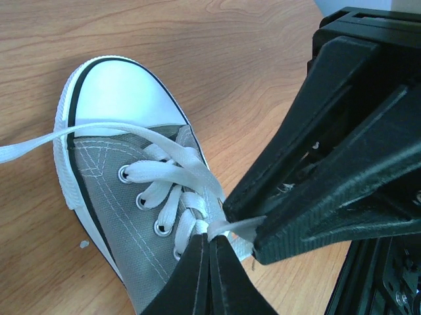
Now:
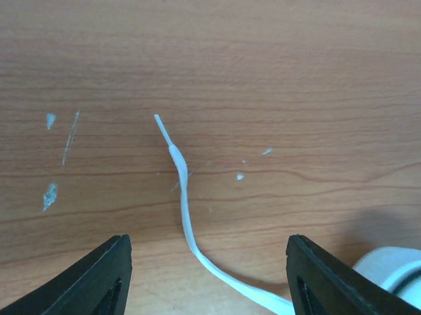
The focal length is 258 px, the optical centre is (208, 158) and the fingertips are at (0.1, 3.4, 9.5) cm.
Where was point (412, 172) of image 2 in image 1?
[111, 21]
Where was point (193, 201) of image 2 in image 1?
out of view
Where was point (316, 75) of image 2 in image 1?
out of view
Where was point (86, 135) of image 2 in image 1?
out of view
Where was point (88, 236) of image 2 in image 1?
out of view
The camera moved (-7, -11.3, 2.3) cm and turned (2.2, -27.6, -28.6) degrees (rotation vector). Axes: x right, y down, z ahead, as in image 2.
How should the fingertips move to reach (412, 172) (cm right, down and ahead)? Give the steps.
Match in image 1: (111, 21)
Lens distortion: small
Without the rotation = (111, 21) rotated by (-2.2, 27.6, 28.6) degrees = (308, 35)
Parallax in y = 35 − 172 = -137 px
Pixels from centre = 35 − 158 = -123 px
Depth = (focal length × move down − pixels from centre × move ahead) ÷ parallax = (258 × (-11.3) − (-123) × 2.3) ÷ (-137) = (-2915.4 − (-282.9)) ÷ (-137) = -2632.5 ÷ (-137) = 19.2 cm
Right of the camera ≈ 15.4 cm
Down from the camera ≈ 1.1 cm
Offset = (right, down, depth) − fingertips = (15.4, 1.1, 19.2) − (0.1, 3.4, 9.5) = (15.3, -2.3, 9.7) cm
Between the fingers? no
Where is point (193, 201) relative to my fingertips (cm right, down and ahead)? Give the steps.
Match in image 1: out of view, so can't triangulate
Depth by eye ≈ 14.5 cm
Right of the camera = (x − centre x) × depth ÷ focal length = (193 − 208) × 14.5 ÷ 258 = -0.8 cm
Down from the camera = (y − centre y) × depth ÷ focal length = (201 − 158) × 14.5 ÷ 258 = 2.4 cm
Offset = (right, down, depth) − fingertips = (-0.8, 2.4, 14.5) − (0.1, 3.4, 9.5) = (-0.9, -1.0, 5.0) cm
Between the fingers? no
